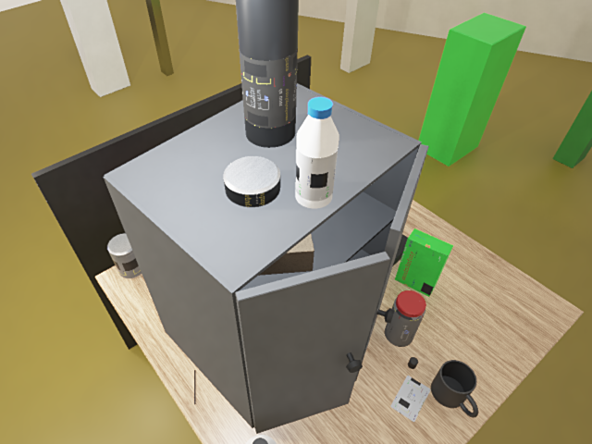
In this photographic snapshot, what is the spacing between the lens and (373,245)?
985 mm

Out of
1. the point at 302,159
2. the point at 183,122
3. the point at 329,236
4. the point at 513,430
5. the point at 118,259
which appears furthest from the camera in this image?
the point at 513,430

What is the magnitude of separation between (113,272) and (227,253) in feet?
2.374

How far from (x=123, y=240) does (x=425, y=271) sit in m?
0.767

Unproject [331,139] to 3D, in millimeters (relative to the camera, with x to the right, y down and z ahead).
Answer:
(45, -106, 564)

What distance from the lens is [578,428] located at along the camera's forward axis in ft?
5.073

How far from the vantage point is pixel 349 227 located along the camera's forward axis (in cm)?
84.4

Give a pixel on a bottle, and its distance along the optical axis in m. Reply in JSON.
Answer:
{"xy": [316, 155], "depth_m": 0.571}

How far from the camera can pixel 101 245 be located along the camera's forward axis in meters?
1.278

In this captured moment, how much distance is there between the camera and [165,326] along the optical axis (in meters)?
1.012

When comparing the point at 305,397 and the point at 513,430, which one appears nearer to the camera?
the point at 305,397

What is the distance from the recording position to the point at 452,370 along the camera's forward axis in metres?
0.975

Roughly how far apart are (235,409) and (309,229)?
1.716ft

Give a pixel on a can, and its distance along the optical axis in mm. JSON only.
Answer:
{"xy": [252, 181], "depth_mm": 628}

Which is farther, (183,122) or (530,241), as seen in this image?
(530,241)

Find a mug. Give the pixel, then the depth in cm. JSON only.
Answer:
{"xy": [457, 381], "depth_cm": 99.2}

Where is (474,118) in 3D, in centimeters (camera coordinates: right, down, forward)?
(90.9, -52.7, 231.6)

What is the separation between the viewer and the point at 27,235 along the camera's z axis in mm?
2059

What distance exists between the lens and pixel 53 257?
1.970m

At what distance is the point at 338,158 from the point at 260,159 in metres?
0.136
